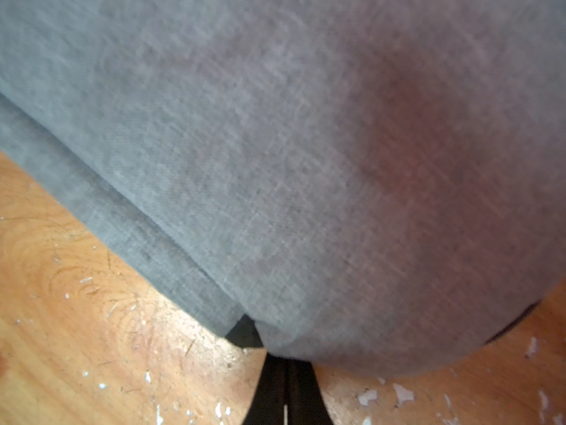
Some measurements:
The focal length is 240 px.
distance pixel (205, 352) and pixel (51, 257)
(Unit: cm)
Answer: 9.2 cm.
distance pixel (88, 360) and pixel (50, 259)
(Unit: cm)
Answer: 5.2 cm.
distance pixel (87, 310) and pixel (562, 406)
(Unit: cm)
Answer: 21.8 cm.
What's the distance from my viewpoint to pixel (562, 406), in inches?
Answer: 3.8 in.
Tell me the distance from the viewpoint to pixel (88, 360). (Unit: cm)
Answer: 12.0 cm.
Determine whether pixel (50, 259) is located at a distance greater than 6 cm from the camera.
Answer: Yes.
